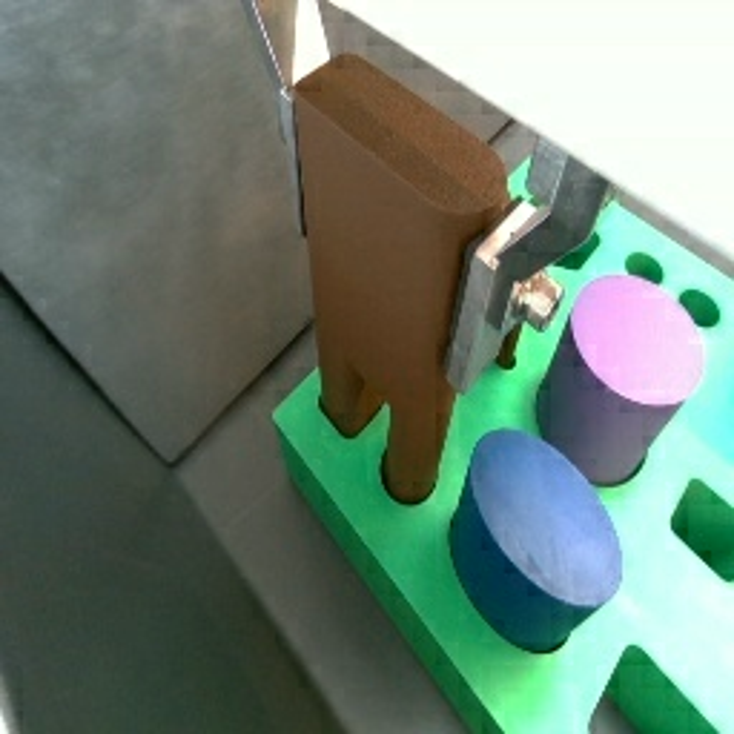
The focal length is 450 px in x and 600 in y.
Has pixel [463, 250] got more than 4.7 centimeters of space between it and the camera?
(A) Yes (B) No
A
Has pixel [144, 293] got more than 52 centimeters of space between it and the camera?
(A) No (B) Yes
A
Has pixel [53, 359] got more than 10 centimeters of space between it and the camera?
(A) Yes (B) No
A
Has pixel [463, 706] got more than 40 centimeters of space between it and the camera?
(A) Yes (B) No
B
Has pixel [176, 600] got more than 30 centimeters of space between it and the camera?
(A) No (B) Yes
A
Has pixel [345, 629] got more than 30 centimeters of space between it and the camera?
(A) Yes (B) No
B
